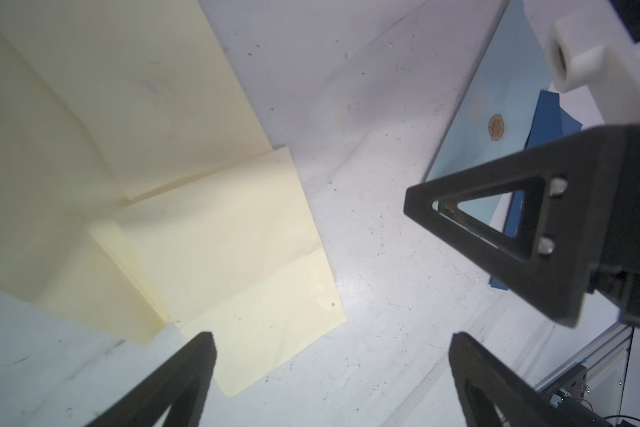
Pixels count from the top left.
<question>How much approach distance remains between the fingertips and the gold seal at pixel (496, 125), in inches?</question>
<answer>8.0 inches</answer>
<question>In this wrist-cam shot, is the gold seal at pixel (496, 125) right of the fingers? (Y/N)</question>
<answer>Y</answer>
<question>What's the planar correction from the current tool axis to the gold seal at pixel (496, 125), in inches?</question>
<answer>right 6.7 inches and up 1.9 inches</answer>
